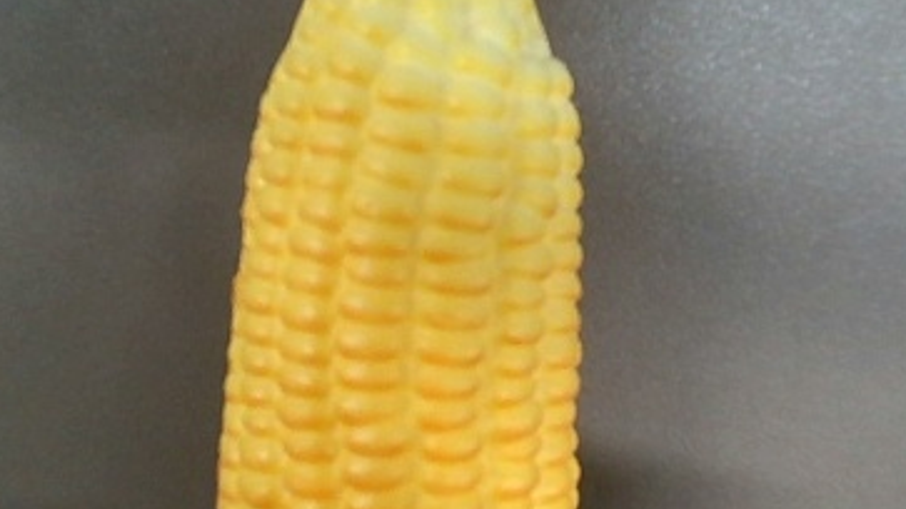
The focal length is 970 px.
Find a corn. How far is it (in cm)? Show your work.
Location: (398, 467)
Endpoints: (236, 290), (578, 299)
Size in the image = √((578 - 236)² + (299 - 290)²) = 342 px
Actual size ≈ 4.2 cm
Depth = focal length · actual size / size in the image = 970 · 4.2 / 342 = 11.9 cm
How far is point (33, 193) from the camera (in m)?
0.146
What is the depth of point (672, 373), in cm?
15.0
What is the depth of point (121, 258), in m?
0.148
